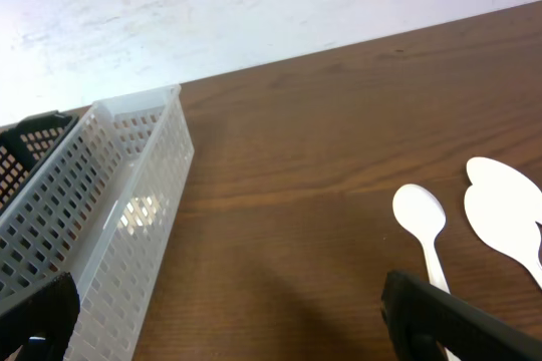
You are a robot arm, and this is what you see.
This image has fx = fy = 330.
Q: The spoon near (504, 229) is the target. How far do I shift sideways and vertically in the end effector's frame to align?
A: 8.2 inches right; 2.4 inches down
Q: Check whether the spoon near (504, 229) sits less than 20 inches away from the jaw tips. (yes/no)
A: yes
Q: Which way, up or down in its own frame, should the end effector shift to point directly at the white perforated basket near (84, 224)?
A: down
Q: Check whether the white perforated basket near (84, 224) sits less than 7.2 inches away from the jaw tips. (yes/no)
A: no
